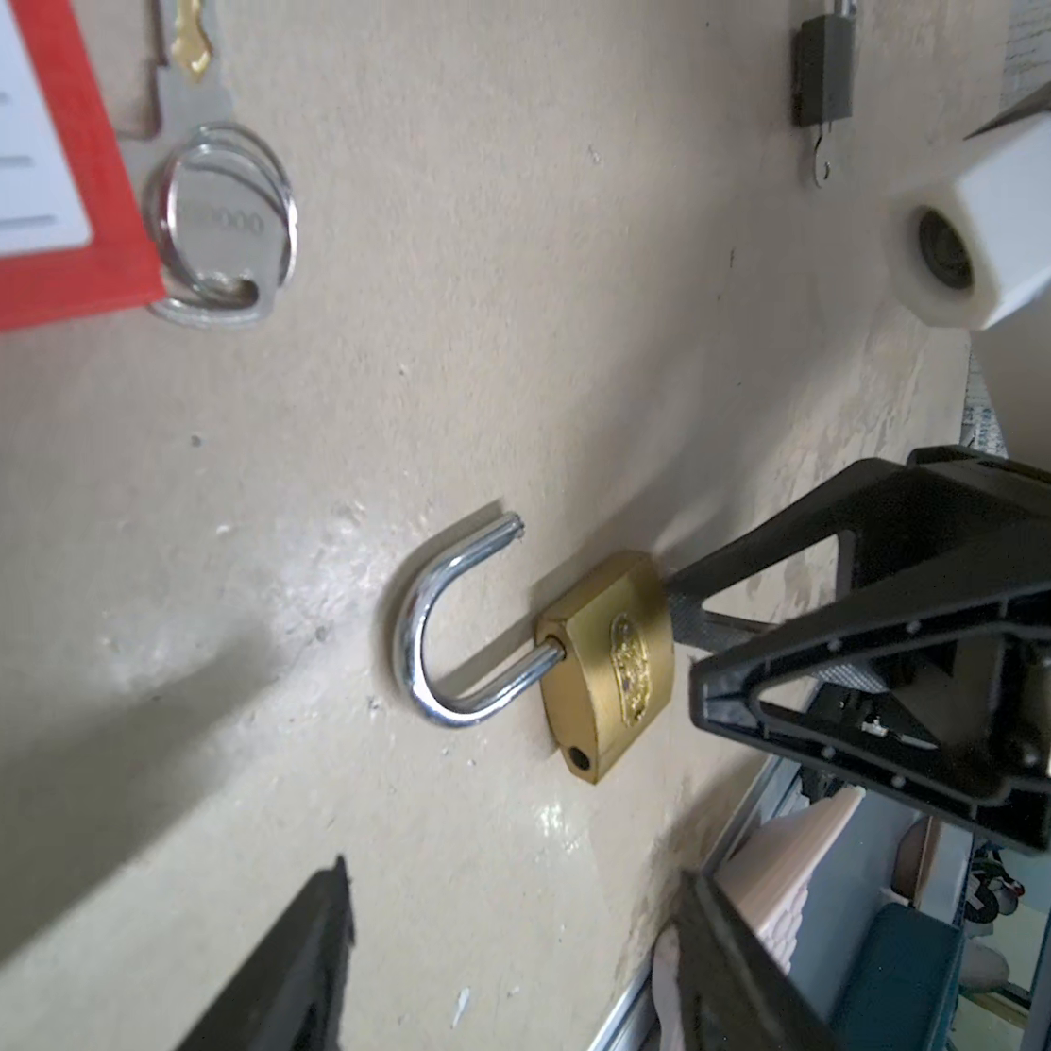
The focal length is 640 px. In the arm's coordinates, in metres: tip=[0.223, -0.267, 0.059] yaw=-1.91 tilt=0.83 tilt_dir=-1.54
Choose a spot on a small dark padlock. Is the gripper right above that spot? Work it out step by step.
Small dark padlock: pixel (823, 68)
Going straight down, the gripper lands at: (332, 785)
Gap right in the picture: about 0.181 m
Gap up in the picture: about 0.173 m
Picture right, in the arm's axes = (cos(yaw), sin(yaw)) = (cos(-1.91), sin(-1.91)) = (-0.333, -0.943)
Picture up, in the arm's axes = (-sin(yaw), cos(yaw)) = (0.943, -0.333)
Move = gap right * picture right + gap up * picture up = 0.181 * (-0.333, -0.943) + 0.173 * (0.943, -0.333) = (0.103, -0.228) m
New position = tip + move = (0.223, -0.267) + (0.103, -0.228) = (0.326, -0.495) m
Length of the move = sqrt(0.103^2 + (-0.228)^2) = 0.250 m
Lined up (within 0.02 m)? 0.250 >= 0.02, so no
